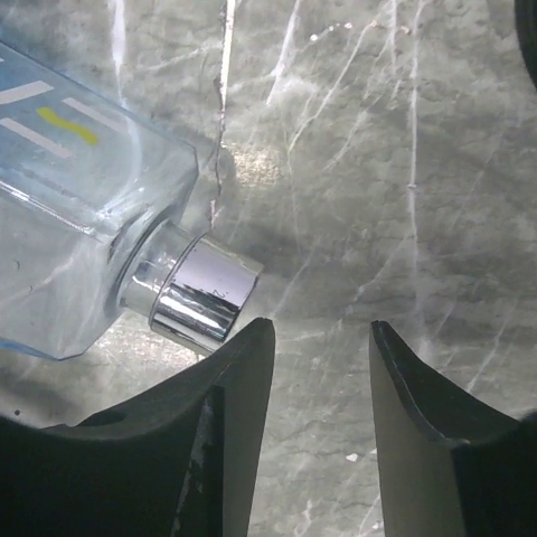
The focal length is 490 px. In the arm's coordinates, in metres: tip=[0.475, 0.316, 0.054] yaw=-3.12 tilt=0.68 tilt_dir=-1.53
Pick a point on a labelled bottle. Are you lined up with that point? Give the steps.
Labelled bottle: pixel (24, 187)
Spot straight below the gripper: (326, 291)
Error right in the picture ≈ -0.074 m
Error up in the picture ≈ 0.044 m
Picture right, in the arm's axes = (cos(yaw), sin(yaw)) = (cos(-3.12), sin(-3.12)) = (-1.000, -0.022)
Picture up, in the arm's axes = (-sin(yaw), cos(yaw)) = (0.022, -1.000)
Move = error right × picture right + error up × picture up = -0.074 × (-1.000, -0.022) + 0.044 × (0.022, -1.000) = (0.075, -0.042) m
Goal = tip + move = (0.475, 0.316) + (0.075, -0.042) = (0.550, 0.274) m
Distance to move = √(0.075² + (-0.042)²) = 0.086 m
Lined up (within 0.02 m)? 0.086 ≥ 0.02, so no
